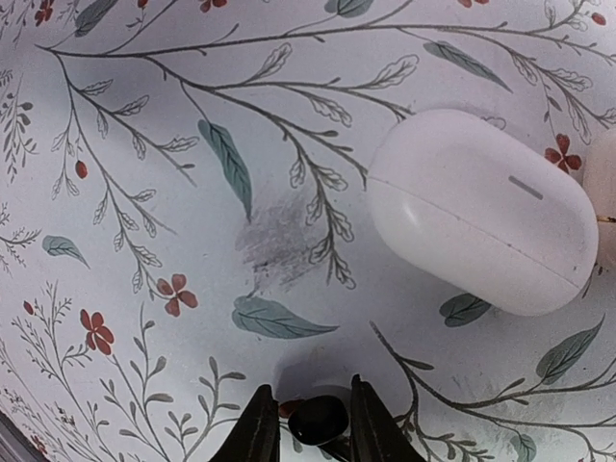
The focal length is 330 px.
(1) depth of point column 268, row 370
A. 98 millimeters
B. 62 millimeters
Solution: A
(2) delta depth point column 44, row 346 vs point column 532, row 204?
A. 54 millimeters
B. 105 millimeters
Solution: A
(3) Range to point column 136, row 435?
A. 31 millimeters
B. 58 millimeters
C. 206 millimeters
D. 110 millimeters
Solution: D
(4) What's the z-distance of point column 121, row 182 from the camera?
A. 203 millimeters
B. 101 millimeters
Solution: B
